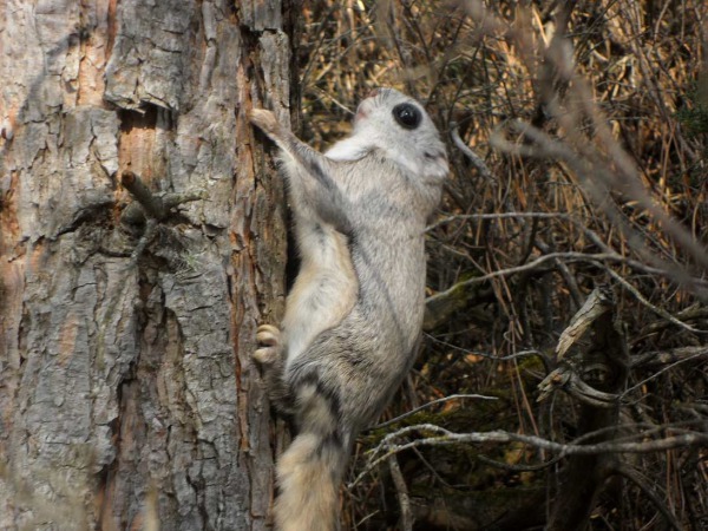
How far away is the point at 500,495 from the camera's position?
9352mm

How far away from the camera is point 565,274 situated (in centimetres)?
952

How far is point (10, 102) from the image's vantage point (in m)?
5.25

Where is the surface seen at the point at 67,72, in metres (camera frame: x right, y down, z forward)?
(-0.88, -0.59, 5.29)

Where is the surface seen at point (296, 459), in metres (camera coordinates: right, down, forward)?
(-0.20, 0.67, 5.98)

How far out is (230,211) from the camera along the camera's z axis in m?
5.73

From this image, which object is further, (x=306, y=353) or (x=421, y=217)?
(x=421, y=217)

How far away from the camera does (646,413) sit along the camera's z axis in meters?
8.84

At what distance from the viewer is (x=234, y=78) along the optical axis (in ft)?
19.5

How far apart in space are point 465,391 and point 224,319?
5.33m

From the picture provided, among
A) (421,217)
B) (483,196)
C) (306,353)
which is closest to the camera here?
(306,353)

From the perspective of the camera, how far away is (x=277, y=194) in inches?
254

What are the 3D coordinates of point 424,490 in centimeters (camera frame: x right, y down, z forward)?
(40, 128, 977)

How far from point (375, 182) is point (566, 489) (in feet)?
5.67

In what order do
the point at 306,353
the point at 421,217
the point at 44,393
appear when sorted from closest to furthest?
the point at 44,393 < the point at 306,353 < the point at 421,217

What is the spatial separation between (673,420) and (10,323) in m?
4.76

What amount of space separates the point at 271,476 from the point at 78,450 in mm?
936

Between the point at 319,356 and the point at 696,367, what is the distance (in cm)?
285

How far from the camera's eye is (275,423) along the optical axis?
5980 millimetres

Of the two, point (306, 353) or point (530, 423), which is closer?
point (306, 353)

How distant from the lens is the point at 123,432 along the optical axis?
5098 mm

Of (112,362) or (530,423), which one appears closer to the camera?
(112,362)

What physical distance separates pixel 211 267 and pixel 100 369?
61 centimetres
